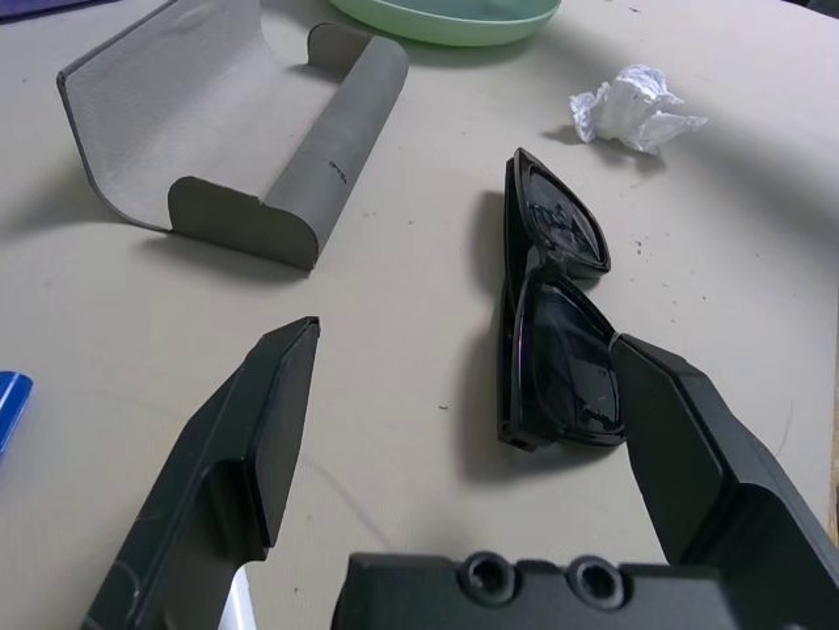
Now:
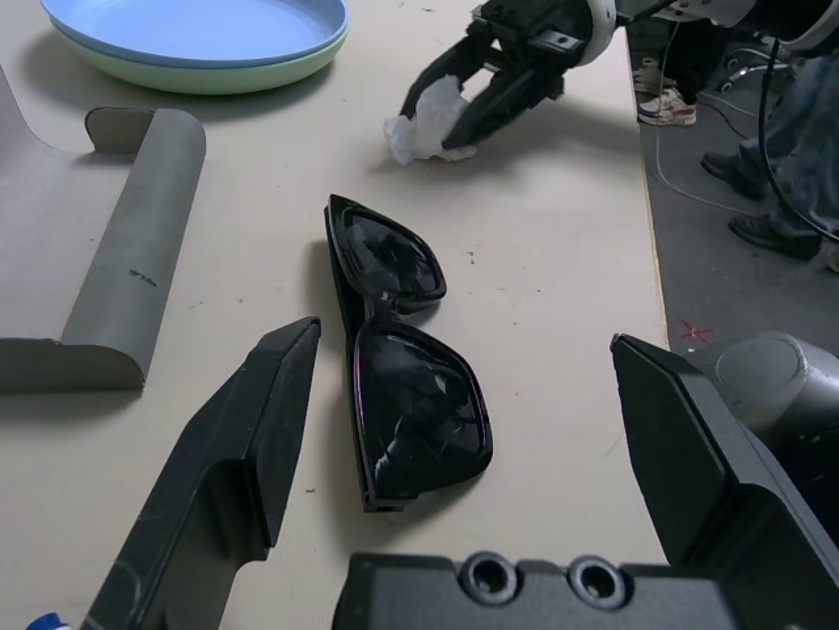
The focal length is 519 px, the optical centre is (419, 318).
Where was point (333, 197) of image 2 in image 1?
[521, 150]
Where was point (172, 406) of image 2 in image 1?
[333, 294]
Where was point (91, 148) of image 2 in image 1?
[305, 60]
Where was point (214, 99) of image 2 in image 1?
[418, 43]
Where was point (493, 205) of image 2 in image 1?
[671, 204]
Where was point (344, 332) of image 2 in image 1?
[503, 275]
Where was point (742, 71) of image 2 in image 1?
out of view
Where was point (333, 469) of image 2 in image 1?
[468, 396]
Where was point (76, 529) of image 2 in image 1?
[234, 370]
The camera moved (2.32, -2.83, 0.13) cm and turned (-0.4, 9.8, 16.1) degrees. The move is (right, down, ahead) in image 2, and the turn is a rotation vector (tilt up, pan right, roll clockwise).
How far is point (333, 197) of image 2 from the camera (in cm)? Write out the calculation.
In image 1: (521, 150)
Lens distortion: small
With the camera's turn undone = (521, 150) rotated by (0.4, -9.8, -16.1) degrees = (382, 139)
Shift in y = 139 - 197 = -58 px
Pixels from centre = 139 - 318 = -179 px
Depth = (focal length * move down - pixels from centre * move ahead) / shift = (519 * (-2.83) - (-179) * 0.13) / (-58) = (-1468.77 - (-23.27)) / (-58) = -1445.5 / (-58) = 24.9 cm
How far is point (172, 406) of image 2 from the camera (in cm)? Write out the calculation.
In image 1: (333, 294)
Lens distortion: small
With the camera's turn undone = (333, 294) rotated by (0.4, -9.8, -16.1) degrees = (235, 328)
Shift in y = 328 - 406 = -78 px
Pixels from centre = 328 - 318 = 10 px
Depth = (focal length * move down - pixels from centre * move ahead) / shift = (519 * (-2.83) - 10 * 0.13) / (-78) = (-1468.77 - 1.3) / (-78) = -1470.07 / (-78) = 18.8 cm
